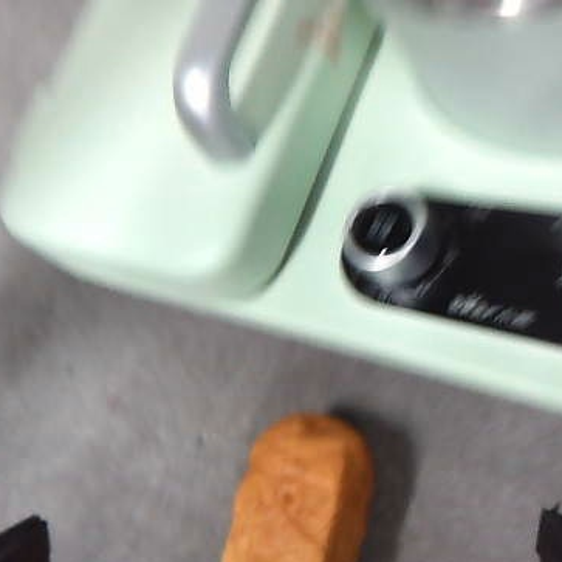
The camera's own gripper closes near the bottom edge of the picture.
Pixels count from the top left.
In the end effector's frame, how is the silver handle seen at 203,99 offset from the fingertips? left by 0.035 m, up by 0.071 m, forward by 0.186 m
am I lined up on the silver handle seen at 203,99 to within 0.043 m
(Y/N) N
